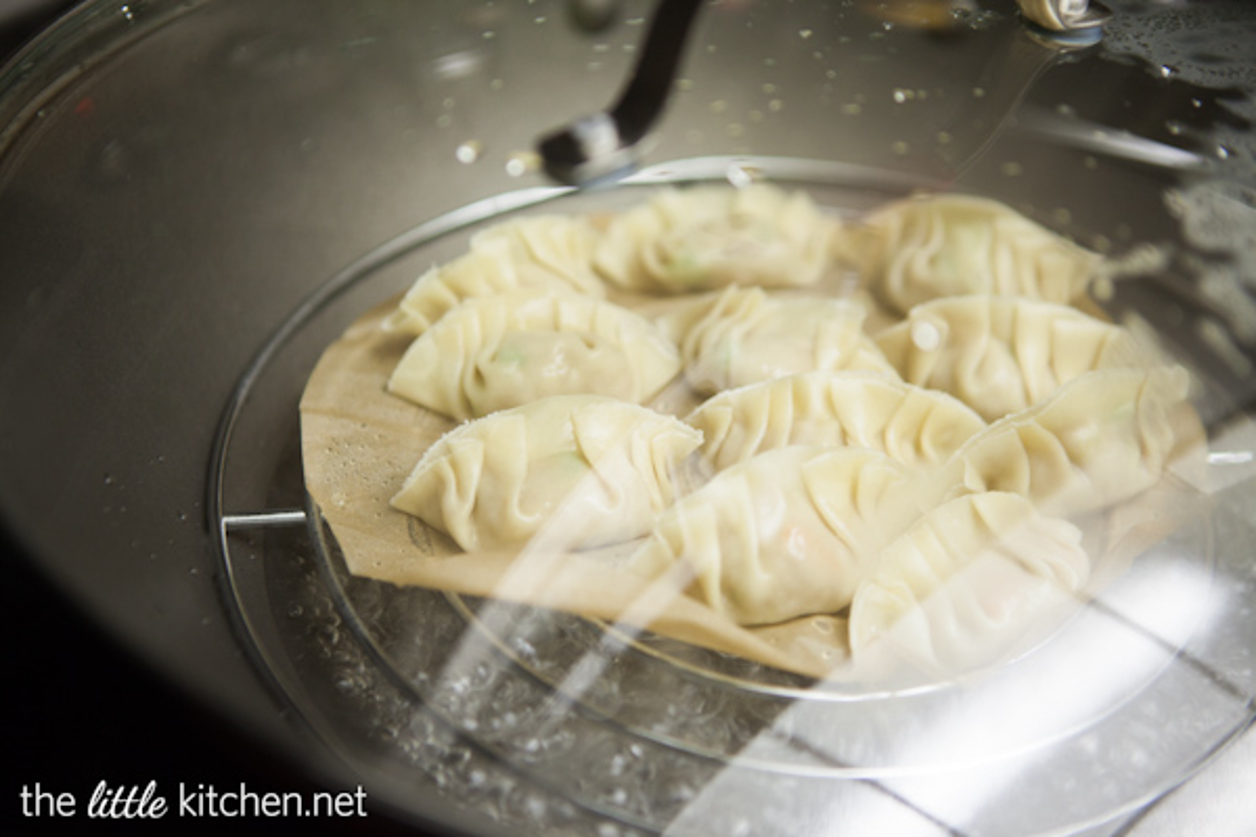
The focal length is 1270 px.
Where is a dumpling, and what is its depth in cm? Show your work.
Pixel: (551, 473)
Endpoints: (392, 499), (700, 442)
Apparent span = √((700 - 392)² + (499 - 442)²) = 313 px
True span ≈ 7.8 cm
Depth = focal length · true span / apparent span = 1270 · 7.8 / 313 = 31.6 cm
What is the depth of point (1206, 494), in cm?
32.0
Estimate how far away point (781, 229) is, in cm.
41.4
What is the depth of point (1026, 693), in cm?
26.8
